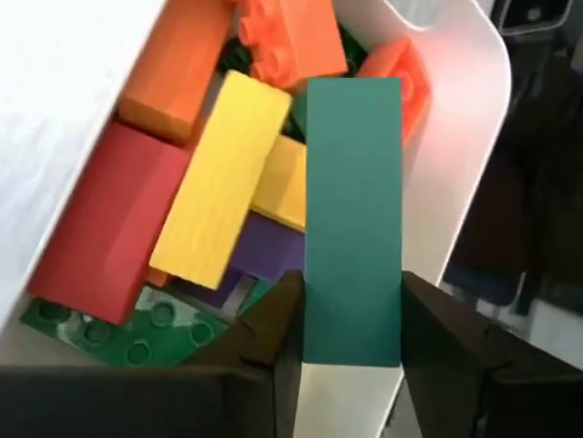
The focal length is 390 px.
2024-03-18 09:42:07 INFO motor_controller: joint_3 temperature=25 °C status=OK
Of the two, the long dark green block @ [352, 219] and the long yellow block @ [218, 177], which is closest to the camera?
The long dark green block
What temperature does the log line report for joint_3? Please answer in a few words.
25 °C
How far is the long dark green block @ [352, 219] away from the long yellow block @ [218, 177]?
Approximately 56 millimeters
Camera distance of the spot at pixel [358, 23]?
Approximately 182 millimeters
From this vantage point, how far off is the spot at pixel [220, 190]?
Approximately 134 millimeters
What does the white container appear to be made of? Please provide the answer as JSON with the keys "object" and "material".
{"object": "white container", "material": "plastic"}
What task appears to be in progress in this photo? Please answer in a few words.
Moving blocks into or out of a container
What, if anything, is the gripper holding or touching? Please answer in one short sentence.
The gripper is holding a long dark green block between its fingers.
